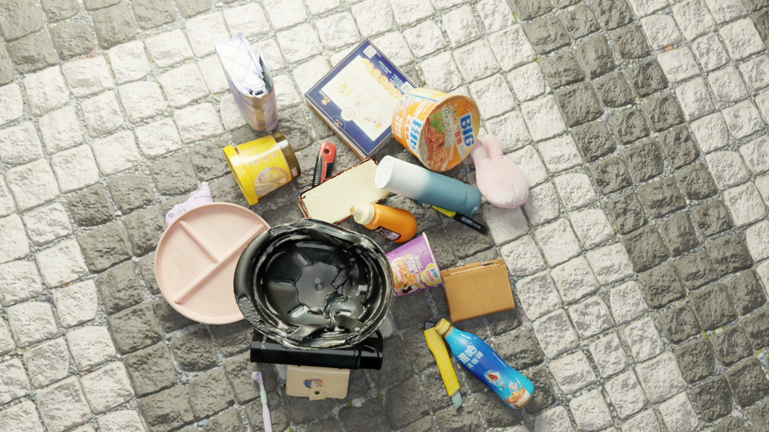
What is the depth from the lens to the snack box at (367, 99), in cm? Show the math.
Edge pixels: (327, 73), (392, 137)
Actual size parallel to the image plane ≈ 18.4 cm
Size in pixels = sqrt((392 - 327)^2 + (137 - 73)^2) = 91 px
Focal length ≈ 550 px
Distance = focal length * actual size / size in pixels = 550 * 18.4 / 91 = 111.2 cm
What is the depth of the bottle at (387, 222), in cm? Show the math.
Edge pixels: (352, 206), (413, 237)
Actual size parallel to the image plane ≈ 13.1 cm
Size in pixels = sqrt((413 - 352)^2 + (237 - 206)^2) = 68 px
Distance = focal length * actual size / size in pixels = 550 * 13.1 / 68 = 106.0 cm
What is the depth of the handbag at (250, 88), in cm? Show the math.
Edge pixels: (230, 38), (271, 131)
Actual size parallel to the image plane ≈ 18.9 cm
Size in pixels = sqrt((271 - 230)^2 + (131 - 38)^2) = 102 px
Distance = focal length * actual size / size in pixels = 550 * 18.9 / 102 = 101.9 cm
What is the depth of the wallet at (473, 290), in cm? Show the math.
Edge pixels: (445, 296), (510, 282)
Actual size parallel to the image plane ≈ 13.1 cm
Size in pixels = sqrt((510 - 445)^2 + (296 - 282)^2) = 66 px
Distance = focal length * actual size / size in pixels = 550 * 13.1 / 66 = 109.2 cm
